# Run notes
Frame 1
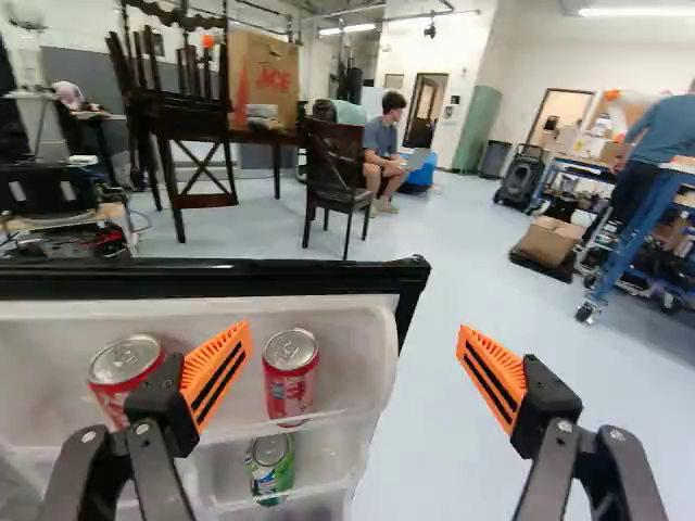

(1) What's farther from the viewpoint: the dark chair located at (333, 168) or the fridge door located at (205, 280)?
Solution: dark chair
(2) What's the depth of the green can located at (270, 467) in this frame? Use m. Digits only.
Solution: 0.33
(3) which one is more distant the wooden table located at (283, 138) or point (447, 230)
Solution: point (447, 230)
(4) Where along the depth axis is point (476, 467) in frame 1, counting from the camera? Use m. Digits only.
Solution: 0.85
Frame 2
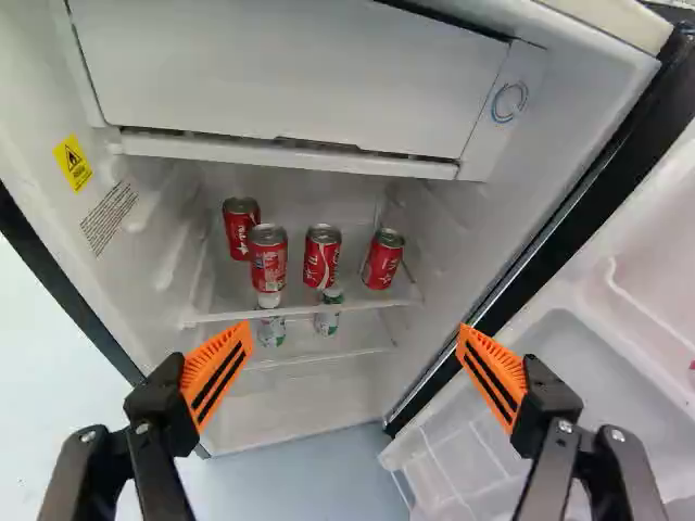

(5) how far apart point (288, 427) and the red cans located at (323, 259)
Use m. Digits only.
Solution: 0.46
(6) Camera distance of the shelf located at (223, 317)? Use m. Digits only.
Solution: 0.39
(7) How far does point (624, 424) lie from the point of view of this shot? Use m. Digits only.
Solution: 0.21
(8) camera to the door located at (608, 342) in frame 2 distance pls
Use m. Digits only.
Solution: 0.19
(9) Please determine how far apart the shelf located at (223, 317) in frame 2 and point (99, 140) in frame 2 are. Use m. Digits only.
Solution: 0.26
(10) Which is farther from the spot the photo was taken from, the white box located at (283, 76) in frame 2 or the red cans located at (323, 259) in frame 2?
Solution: red cans
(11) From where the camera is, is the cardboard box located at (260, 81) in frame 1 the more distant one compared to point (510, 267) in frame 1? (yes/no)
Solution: No
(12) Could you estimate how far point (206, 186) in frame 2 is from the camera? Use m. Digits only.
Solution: 0.50
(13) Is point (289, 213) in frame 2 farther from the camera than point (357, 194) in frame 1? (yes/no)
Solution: No
